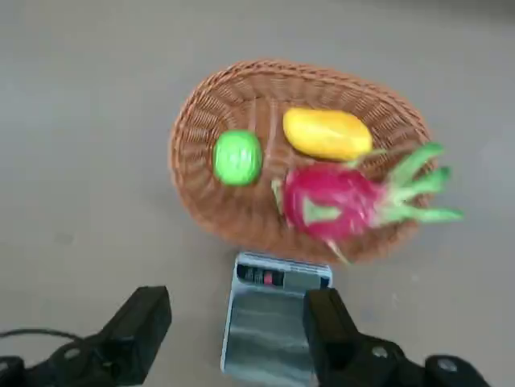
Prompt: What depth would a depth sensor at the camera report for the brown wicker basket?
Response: 17.0 inches

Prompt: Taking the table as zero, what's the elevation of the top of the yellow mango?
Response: 2.8 inches

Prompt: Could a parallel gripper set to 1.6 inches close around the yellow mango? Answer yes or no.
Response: No

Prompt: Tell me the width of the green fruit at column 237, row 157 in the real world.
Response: 2.5 inches

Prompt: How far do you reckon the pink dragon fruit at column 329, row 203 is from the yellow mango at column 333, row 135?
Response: 3.8 inches

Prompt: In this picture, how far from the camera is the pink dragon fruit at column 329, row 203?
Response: 13.7 inches

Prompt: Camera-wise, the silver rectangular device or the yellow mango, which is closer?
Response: The yellow mango

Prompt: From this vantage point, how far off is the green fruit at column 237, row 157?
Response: 15.4 inches

